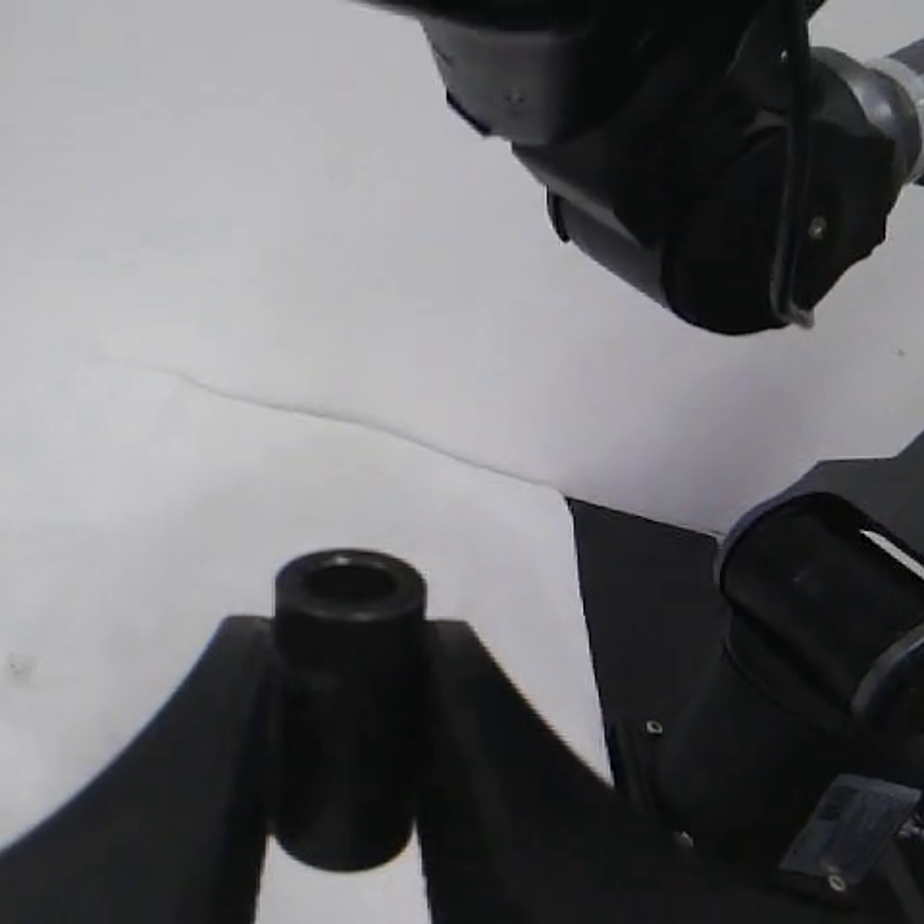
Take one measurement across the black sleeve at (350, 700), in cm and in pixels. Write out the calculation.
Real span ~ 3.6 cm
Edges: (348, 549), (354, 870)
Span in pixels = sqrt((354 - 348)**2 + (870 - 549)**2) = 321 px
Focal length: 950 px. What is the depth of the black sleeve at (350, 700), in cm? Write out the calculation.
Distance from the camera = focal length * real span / span in pixels = 950 * 3.6 / 321 = 10.7 cm
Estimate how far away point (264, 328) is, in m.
0.690
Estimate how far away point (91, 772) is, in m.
0.403
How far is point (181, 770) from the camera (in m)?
0.081
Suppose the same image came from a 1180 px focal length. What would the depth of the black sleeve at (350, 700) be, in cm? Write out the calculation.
Distance from the camera = focal length * real span / span in pixels = 1180 * 3.6 / 321 = 13.2 cm
